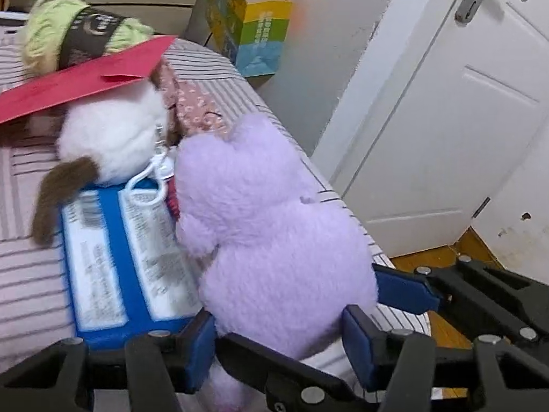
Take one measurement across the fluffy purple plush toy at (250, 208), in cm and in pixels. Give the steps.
Physical size ~ 9.7 cm
Opposite edges: (210, 134), (325, 346)
Size in the image = sqrt((325 - 210)**2 + (346 - 134)**2) = 241 px
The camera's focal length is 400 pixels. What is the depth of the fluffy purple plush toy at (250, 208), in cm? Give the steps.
Distance = focal length * physical size / size in the image = 400 * 9.7 / 241 = 16.1 cm
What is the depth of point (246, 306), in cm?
14.7
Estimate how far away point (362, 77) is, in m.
0.686
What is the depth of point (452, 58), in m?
0.734
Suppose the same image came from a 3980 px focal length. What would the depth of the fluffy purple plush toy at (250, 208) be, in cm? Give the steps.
Distance = focal length * physical size / size in the image = 3980 * 9.7 / 241 = 160.2 cm
